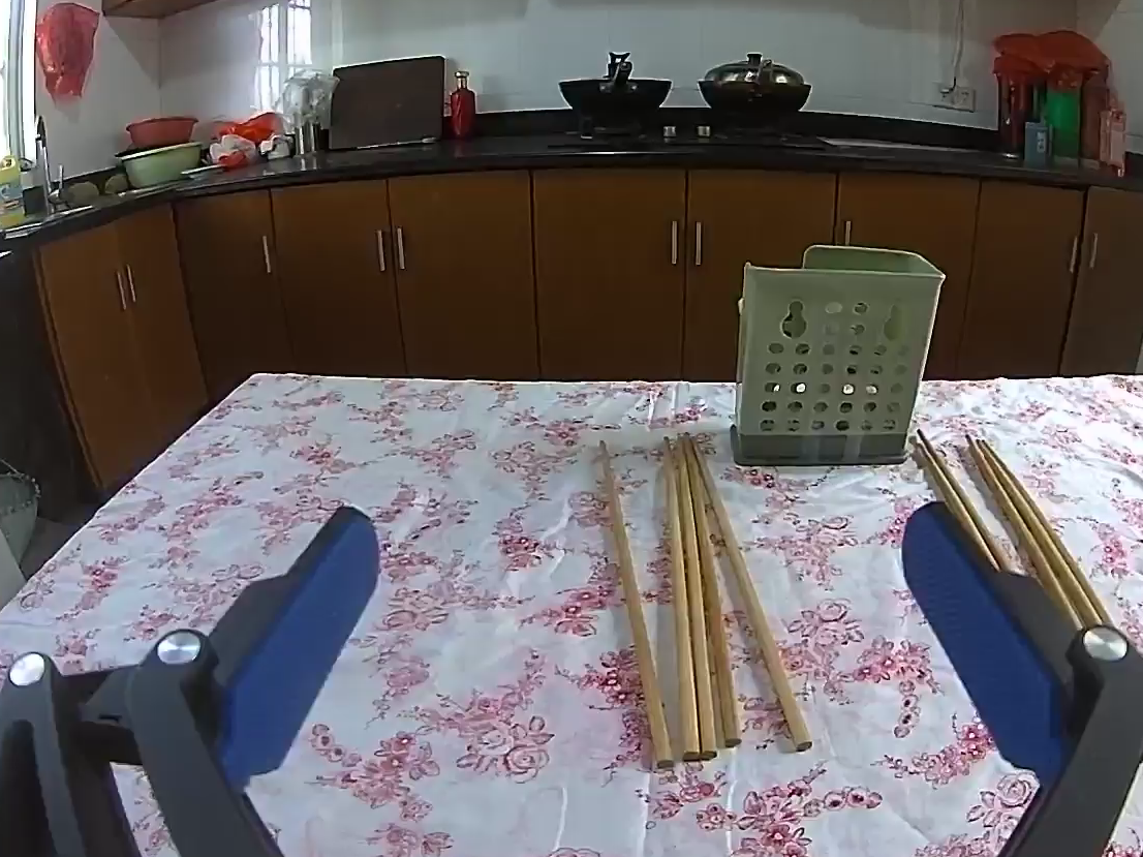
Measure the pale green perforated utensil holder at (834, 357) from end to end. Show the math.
Real size ~ 15.6 cm
Edges: (830, 464), (844, 246)
Size in pixels = sqrt((844 - 830)**2 + (464 - 246)**2) = 218 px
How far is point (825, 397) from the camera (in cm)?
41.6
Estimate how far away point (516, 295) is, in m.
1.60
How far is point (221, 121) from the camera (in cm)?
196.7
